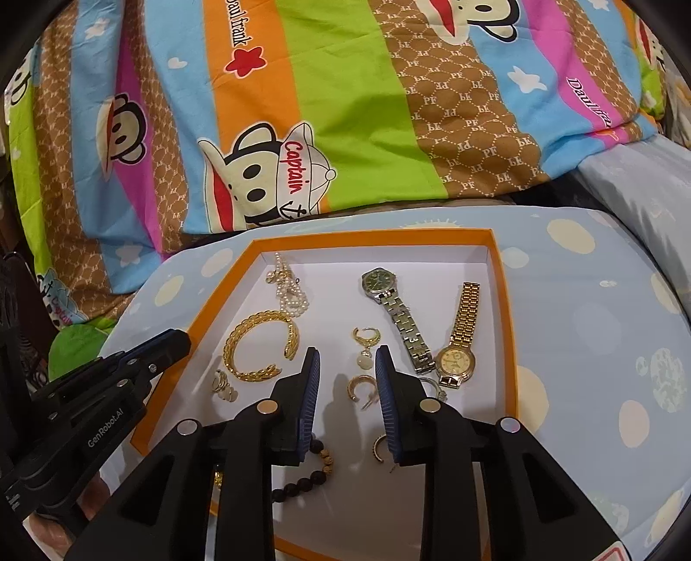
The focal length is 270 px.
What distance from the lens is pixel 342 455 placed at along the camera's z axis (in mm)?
120

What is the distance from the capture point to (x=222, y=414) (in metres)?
0.152

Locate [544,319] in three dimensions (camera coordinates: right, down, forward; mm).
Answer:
(126, 19, 136)

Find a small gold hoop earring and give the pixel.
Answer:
(362, 387)

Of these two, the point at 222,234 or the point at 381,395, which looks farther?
the point at 222,234

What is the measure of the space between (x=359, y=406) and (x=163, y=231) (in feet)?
1.629

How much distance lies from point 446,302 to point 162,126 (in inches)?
23.11

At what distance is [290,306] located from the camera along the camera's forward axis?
7.98 inches

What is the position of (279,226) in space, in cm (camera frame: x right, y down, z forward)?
(-7.7, -7.3, 29.5)

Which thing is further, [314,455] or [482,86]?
[482,86]

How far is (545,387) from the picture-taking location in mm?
109

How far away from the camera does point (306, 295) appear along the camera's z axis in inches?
8.28

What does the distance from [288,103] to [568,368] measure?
43.0cm

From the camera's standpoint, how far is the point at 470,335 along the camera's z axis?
14.4cm

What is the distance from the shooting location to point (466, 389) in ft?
0.415

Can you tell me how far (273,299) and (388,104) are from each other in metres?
0.288

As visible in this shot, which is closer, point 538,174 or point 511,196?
point 538,174

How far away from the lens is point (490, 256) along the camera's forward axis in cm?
16.8
